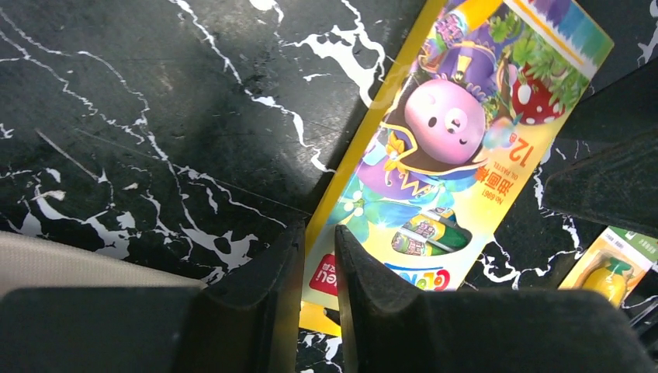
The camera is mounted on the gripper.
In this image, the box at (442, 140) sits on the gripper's right.
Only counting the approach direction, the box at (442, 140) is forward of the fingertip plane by 1.1in.
